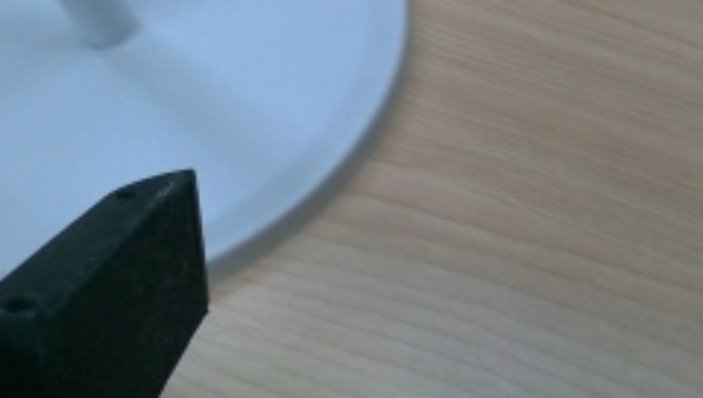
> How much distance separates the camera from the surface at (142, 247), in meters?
0.082 m.
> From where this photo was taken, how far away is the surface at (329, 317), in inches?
7.0 in.
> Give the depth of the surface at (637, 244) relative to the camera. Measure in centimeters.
17.4 cm.
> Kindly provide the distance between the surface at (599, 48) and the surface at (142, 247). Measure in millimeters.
181 mm.
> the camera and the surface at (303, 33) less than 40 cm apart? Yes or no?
Yes.
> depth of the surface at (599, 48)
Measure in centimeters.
21.2 cm.
